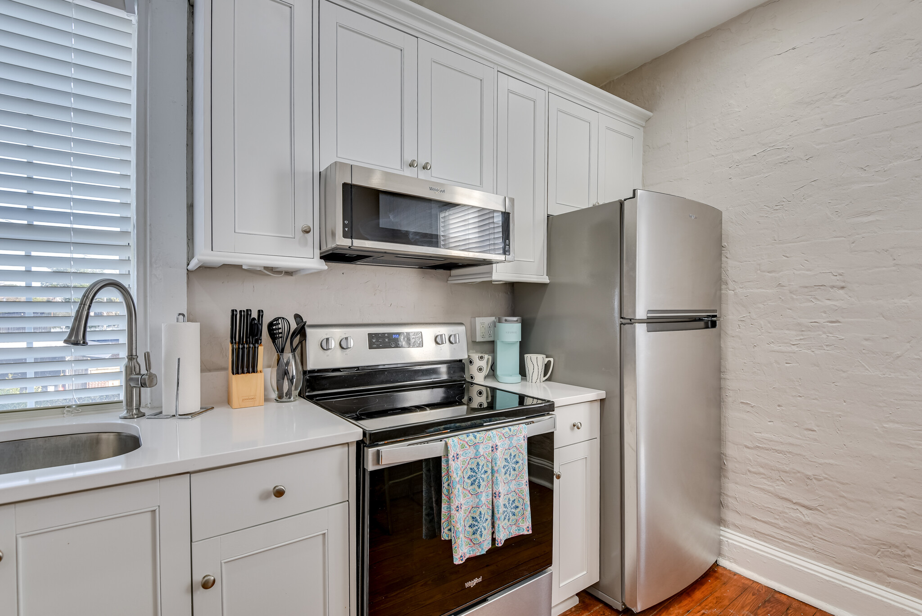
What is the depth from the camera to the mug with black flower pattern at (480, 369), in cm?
219.1
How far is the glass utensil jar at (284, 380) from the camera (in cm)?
166.8
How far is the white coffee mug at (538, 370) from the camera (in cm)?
216.4
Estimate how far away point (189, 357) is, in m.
1.439
